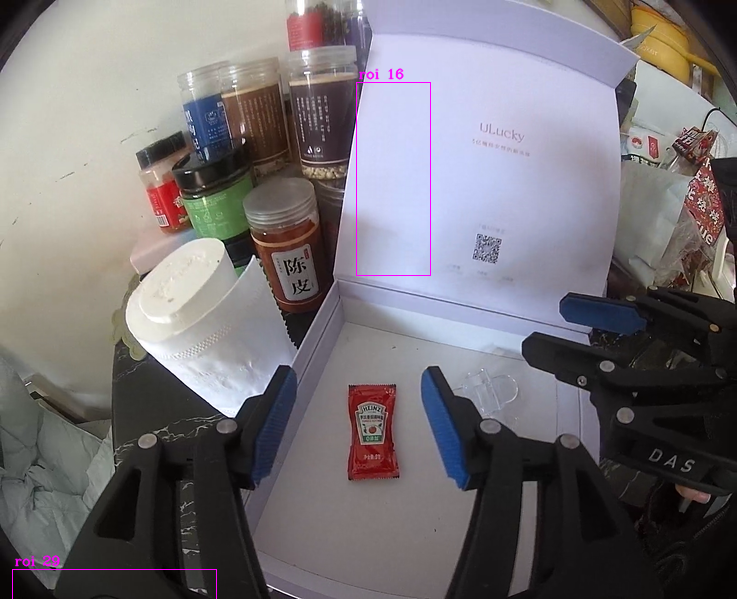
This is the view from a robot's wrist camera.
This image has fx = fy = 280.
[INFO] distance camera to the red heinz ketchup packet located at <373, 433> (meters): 0.189
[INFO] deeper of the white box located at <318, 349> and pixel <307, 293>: pixel <307, 293>
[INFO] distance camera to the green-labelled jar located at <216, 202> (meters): 0.199
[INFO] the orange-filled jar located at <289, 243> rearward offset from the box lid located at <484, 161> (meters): 0.041
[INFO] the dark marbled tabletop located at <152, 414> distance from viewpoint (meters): 0.200
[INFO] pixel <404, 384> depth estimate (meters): 0.221
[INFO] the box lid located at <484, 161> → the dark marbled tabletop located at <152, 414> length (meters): 0.358
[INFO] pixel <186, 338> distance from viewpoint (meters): 0.116
